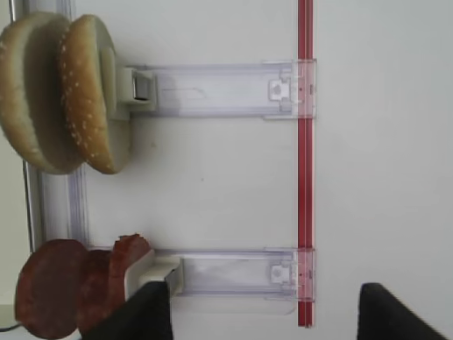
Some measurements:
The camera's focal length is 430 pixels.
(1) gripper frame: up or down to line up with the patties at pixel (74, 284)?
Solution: Down
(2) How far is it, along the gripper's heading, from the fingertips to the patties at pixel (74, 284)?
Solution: 12.8 centimetres
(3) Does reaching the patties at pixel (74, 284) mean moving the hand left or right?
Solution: Left
